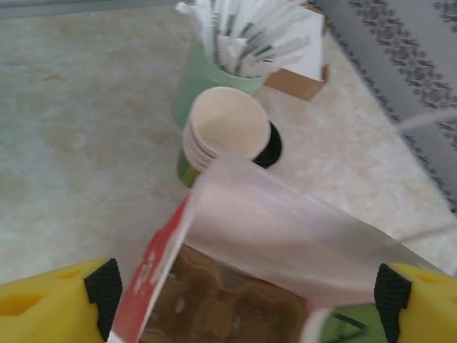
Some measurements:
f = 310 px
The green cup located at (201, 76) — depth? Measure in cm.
about 37.5 centimeters
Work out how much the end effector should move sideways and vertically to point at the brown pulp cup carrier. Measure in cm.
left 5.7 centimeters, then down 24.9 centimeters
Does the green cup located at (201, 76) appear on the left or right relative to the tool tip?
left
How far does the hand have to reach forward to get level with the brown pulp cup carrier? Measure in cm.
about 18.0 centimeters
